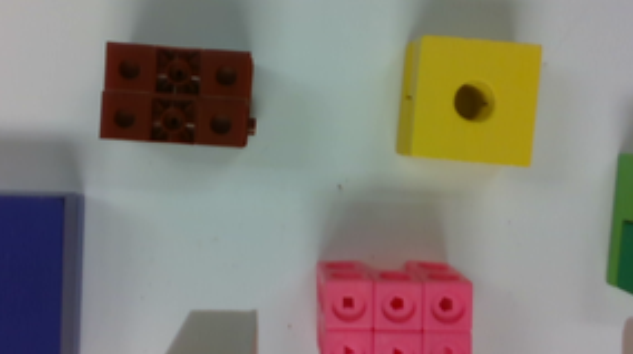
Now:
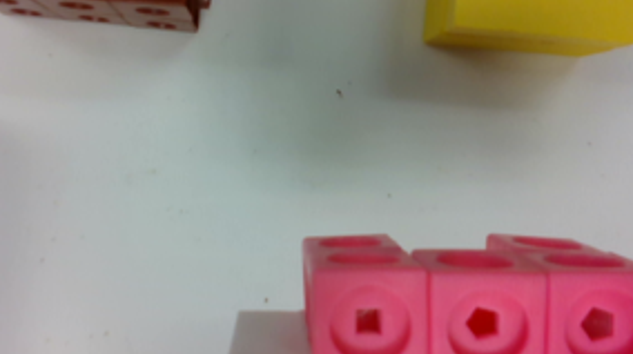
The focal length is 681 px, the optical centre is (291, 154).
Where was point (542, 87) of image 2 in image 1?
[477, 184]
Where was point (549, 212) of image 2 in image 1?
[481, 268]
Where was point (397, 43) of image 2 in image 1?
[379, 154]
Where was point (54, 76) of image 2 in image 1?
[153, 176]
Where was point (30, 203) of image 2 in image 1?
[136, 259]
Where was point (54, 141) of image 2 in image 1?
[152, 218]
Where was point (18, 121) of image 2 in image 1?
[129, 205]
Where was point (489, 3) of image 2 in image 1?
[433, 141]
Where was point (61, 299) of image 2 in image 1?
[155, 322]
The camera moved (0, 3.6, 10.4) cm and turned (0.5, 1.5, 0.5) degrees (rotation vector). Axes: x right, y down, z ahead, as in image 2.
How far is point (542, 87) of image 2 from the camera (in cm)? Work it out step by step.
Same point in image 1: (477, 184)
Lens distortion: small
Corrected for the turn = (477, 184) rotated by (-0.5, -1.5, -0.5) degrees = (458, 188)
Shift in y = 188 - 87 = 101 px
Pixels from centre = 188 - 154 = 34 px
Depth = (focal length × move down - pixels from centre × move ahead) / shift = (681 × 3.6 - 34 × 10.4) / 101 = (2451.6 - 353.6) / 101 = 2098 / 101 = 20.8 cm
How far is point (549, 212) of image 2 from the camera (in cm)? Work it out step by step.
Same point in image 1: (481, 268)
Lens distortion: small
Corrected for the turn = (481, 268) rotated by (-0.5, -1.5, -0.5) degrees = (463, 272)
Shift in x = 463 - 549 = -86 px
Pixels from centre = 463 - 291 = 172 px
Depth = (focal length × move right - pixels from centre × move ahead) / shift = (681 × 0 - 172 × 10.4) / (-86) = (0 - 1788.8) / (-86) = -1788.8 / (-86) = 20.8 cm
